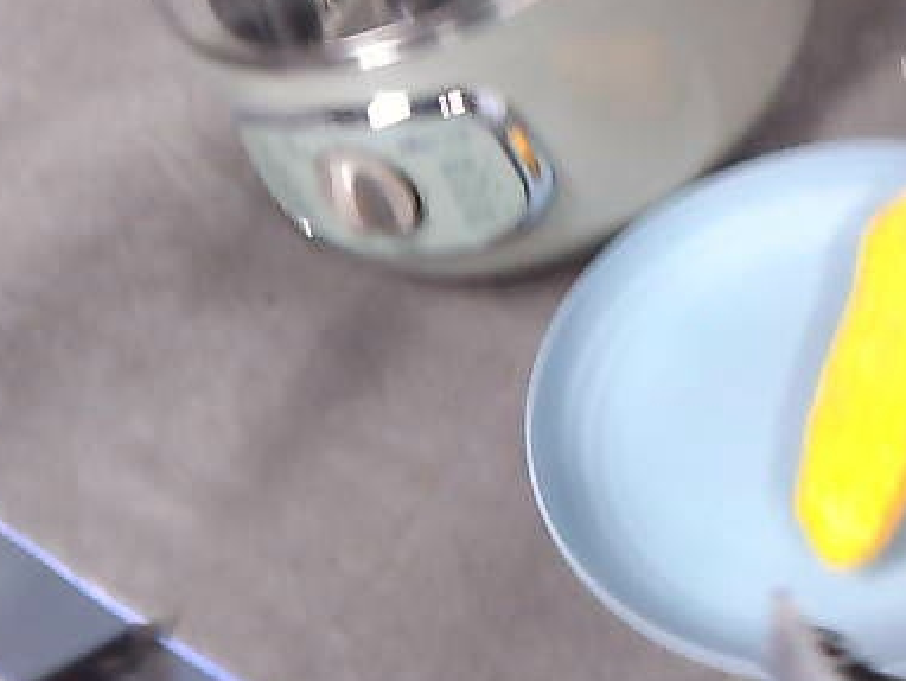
Looking at this frame, how far are the fingertips from the corn near x=897, y=373 in mm?
Around 234 mm
